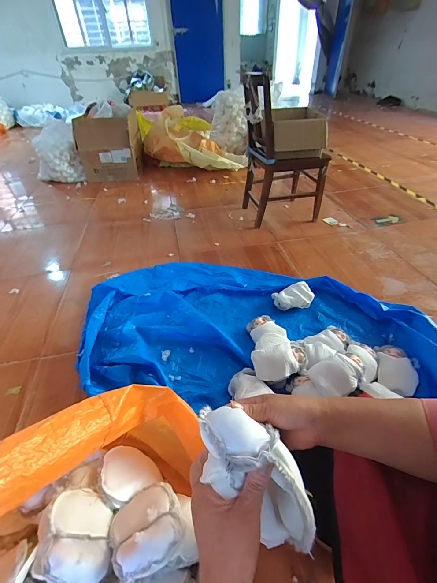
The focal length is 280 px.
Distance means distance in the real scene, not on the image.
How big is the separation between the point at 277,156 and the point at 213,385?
121.4 cm

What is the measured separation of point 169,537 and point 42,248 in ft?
5.689

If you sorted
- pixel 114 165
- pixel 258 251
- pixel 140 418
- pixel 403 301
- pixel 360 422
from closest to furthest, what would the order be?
pixel 360 422 → pixel 140 418 → pixel 403 301 → pixel 258 251 → pixel 114 165

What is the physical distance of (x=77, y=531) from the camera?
1.799 ft

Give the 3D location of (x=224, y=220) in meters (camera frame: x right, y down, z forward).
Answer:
(0.036, -0.470, 1.838)

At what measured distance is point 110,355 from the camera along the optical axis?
104.0 cm

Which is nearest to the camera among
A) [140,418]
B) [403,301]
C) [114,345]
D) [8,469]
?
[8,469]

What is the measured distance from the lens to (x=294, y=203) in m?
1.972

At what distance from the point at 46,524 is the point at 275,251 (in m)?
1.403

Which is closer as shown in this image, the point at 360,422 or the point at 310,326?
the point at 360,422

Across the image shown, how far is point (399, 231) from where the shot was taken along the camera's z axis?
1.687m

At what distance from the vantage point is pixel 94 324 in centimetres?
112.2

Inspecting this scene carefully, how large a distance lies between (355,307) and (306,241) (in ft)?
1.911

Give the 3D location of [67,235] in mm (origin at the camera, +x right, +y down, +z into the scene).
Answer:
(-977, -363, 1799)

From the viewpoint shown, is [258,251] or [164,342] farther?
[258,251]

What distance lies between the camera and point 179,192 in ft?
7.350

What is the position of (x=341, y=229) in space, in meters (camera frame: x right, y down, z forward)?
(0.764, -0.387, 1.729)

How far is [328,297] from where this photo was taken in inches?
48.84

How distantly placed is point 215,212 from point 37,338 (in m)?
1.277

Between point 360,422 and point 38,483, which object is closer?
point 360,422

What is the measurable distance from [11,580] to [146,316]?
2.668 ft

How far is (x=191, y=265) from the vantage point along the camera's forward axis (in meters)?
1.443

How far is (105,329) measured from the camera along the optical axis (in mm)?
1167
